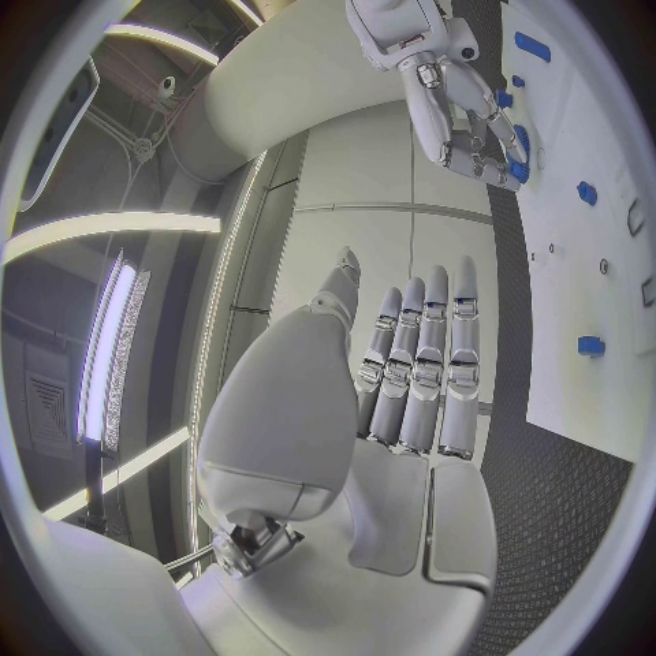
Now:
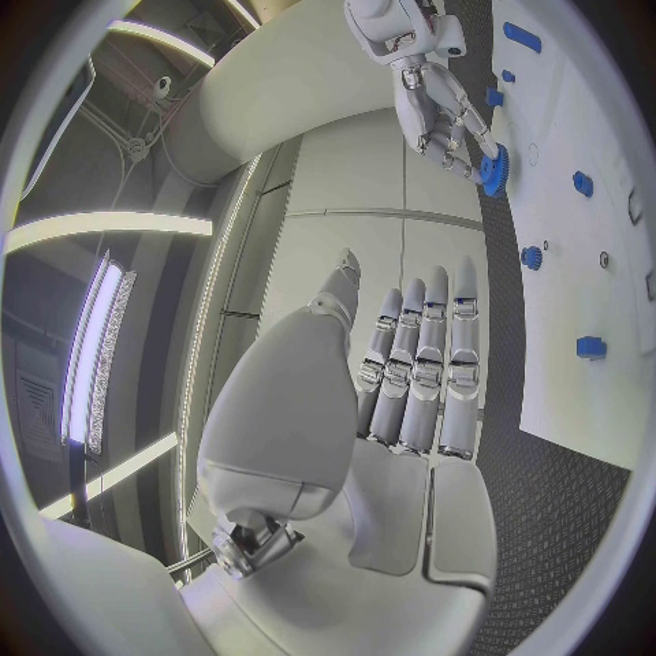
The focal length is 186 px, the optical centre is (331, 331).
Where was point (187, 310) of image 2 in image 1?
[197, 307]
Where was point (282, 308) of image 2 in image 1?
[291, 303]
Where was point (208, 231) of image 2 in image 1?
[216, 228]
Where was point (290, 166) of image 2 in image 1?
[297, 161]
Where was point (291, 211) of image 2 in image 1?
[299, 206]
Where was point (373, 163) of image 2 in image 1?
[381, 157]
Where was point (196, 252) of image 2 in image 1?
[204, 249]
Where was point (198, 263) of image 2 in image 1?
[207, 260]
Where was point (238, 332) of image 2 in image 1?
[247, 329]
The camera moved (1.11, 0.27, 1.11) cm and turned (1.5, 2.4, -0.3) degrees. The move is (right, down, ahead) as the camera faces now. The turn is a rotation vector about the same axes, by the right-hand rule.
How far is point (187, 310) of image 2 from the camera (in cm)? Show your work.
In image 1: (197, 307)
Lens distortion: too large to triangulate
Depth ≈ 120.5 cm
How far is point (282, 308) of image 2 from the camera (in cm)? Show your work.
In image 1: (291, 303)
Lens distortion: small
Without the rotation = (291, 303) rotated by (-1.5, -2.4, 0.3) degrees = (283, 307)
Disparity in x = 283 - 282 = 1 px, too small to triangulate
Depth ≈ 112.8 cm
